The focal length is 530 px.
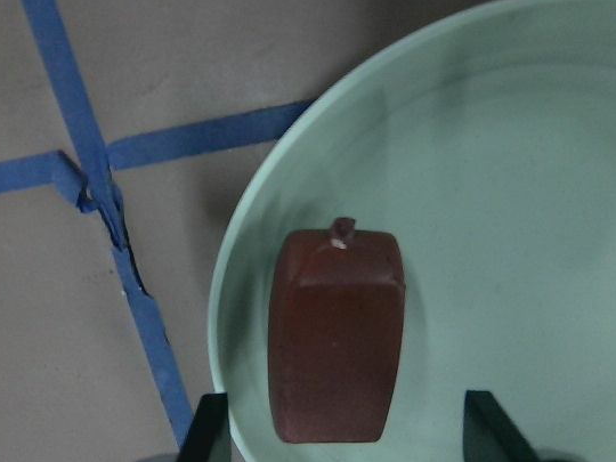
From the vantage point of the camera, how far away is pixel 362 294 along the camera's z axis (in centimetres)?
14.4

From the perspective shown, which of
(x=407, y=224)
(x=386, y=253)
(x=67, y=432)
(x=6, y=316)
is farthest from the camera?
(x=67, y=432)

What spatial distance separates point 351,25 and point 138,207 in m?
0.091

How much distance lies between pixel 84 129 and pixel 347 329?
0.342 ft

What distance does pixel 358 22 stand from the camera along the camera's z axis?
0.155 m

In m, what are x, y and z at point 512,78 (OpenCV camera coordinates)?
(0.061, -0.045, 0.157)

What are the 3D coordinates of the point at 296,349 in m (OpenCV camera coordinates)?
(-0.003, 0.034, 0.151)

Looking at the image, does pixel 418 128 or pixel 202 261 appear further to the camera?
pixel 202 261

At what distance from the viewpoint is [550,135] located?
0.166 metres

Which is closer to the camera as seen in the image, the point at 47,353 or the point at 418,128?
the point at 418,128

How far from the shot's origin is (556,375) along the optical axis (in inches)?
8.03

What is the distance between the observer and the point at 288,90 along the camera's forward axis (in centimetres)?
16.4

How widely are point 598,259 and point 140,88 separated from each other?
0.163 meters

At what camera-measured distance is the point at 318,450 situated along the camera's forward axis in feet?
0.691

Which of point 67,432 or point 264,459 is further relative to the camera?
point 67,432

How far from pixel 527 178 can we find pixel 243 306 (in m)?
0.102

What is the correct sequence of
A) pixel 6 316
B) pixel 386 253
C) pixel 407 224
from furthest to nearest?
1. pixel 6 316
2. pixel 407 224
3. pixel 386 253

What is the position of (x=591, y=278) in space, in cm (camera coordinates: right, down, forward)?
(10.0, 1.7, 18.7)

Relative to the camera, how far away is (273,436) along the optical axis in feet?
0.659

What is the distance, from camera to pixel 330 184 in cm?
17.0

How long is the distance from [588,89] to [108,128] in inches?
5.85

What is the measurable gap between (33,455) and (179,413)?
7.1 cm

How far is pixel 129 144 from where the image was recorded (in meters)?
0.172
